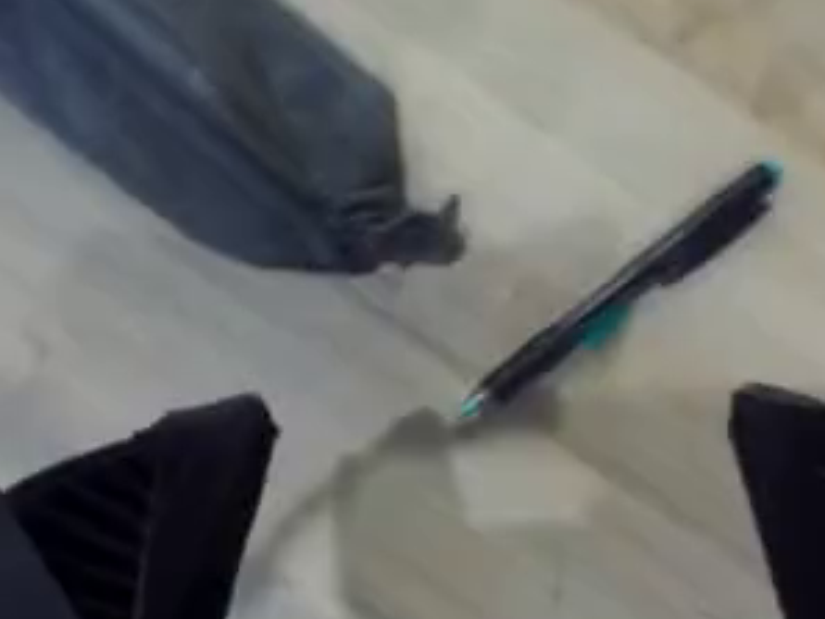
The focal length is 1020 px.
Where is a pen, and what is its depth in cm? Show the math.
Position in the image: (620, 301)
Endpoints: (464, 420), (781, 172)
Size in the image = sqrt((781 - 464)^2 + (420 - 172)^2) = 402 px
Actual size ≈ 14.0 cm
Distance from the camera = focal length * actual size / size in the image = 1020 * 14.0 / 402 = 35.5 cm
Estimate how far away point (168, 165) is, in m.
0.301
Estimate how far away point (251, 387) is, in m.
0.360
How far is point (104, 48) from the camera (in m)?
0.273
